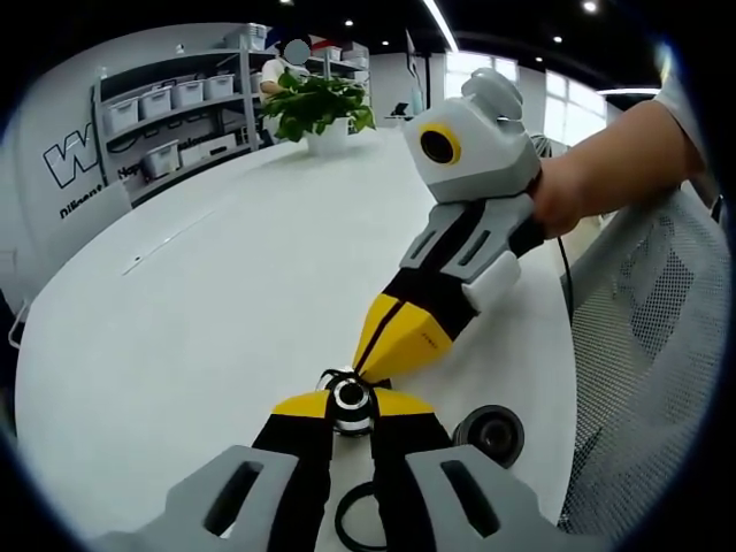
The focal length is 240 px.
**Camera distance of the white table at column 231, row 311 (cm)?**
19.7 cm

**The small metal wheel at column 350, row 396 or the spot at pixel column 550, row 253: which one is nearer the camera?**
the small metal wheel at column 350, row 396

**Could you check if the spot at pixel column 290, row 120 is closer to the camera than 100 cm? (Y/N)**
Y

